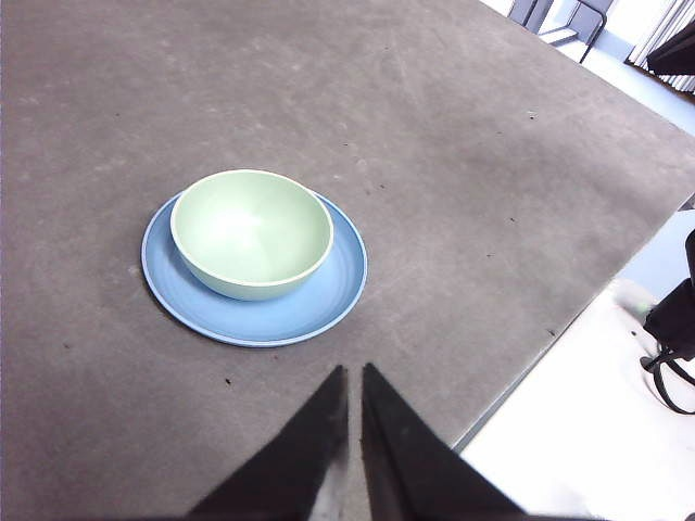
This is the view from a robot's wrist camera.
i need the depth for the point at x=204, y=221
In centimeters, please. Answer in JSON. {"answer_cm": 47.0}
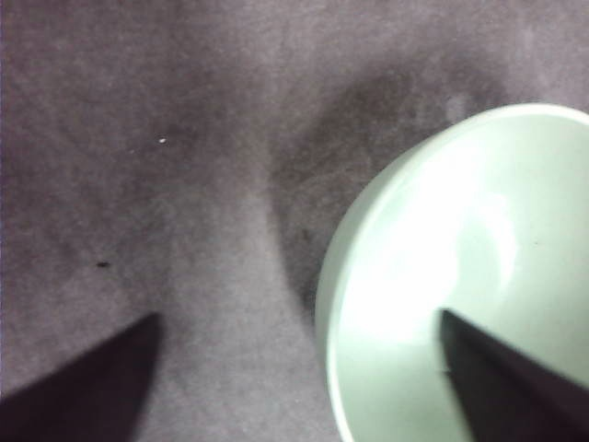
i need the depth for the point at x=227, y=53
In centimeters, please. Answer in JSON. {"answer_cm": 14.9}
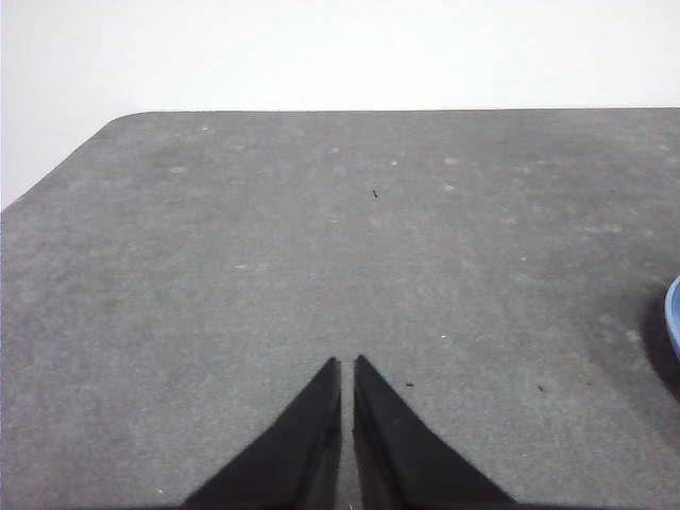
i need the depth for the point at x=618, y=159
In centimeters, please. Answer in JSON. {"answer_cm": 55.8}
